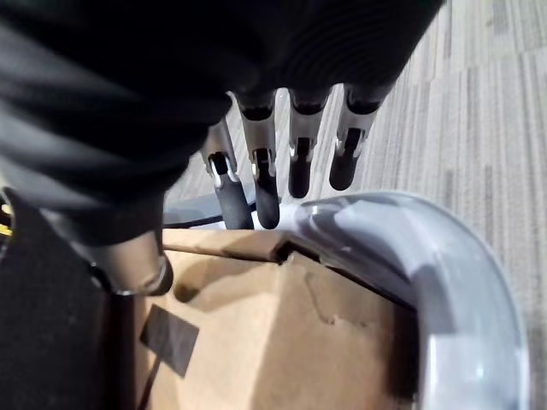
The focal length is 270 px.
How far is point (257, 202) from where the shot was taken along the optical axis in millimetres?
160

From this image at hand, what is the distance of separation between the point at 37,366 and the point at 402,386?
142 millimetres

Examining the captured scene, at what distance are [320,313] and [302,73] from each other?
0.080m

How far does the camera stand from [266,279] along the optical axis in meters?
0.092

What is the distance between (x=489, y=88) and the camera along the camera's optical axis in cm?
55.6

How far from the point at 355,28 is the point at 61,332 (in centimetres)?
13.7

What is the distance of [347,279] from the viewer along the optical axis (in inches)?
4.32

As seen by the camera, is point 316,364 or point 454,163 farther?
point 454,163

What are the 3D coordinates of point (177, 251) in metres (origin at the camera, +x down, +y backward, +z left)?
(0.017, -0.133, 0.041)

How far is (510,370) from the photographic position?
0.292 feet

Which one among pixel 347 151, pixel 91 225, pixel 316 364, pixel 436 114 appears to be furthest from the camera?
pixel 436 114

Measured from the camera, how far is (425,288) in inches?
4.42

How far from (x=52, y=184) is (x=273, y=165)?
106 mm

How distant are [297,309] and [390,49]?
8.3cm

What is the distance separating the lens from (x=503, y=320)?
9.8 cm

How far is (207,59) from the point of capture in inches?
2.12

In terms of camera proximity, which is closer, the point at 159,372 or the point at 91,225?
the point at 91,225

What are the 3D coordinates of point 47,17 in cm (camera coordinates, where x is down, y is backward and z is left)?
(-3.0, -3.9, 3.2)

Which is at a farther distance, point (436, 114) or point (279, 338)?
point (436, 114)

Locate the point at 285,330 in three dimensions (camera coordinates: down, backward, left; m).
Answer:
(0.036, -0.085, -0.008)

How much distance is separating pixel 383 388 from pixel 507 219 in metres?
0.502

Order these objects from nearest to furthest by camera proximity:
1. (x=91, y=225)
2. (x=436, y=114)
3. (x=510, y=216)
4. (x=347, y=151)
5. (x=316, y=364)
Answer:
(x=91, y=225)
(x=316, y=364)
(x=347, y=151)
(x=510, y=216)
(x=436, y=114)

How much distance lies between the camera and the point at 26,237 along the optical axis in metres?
0.102
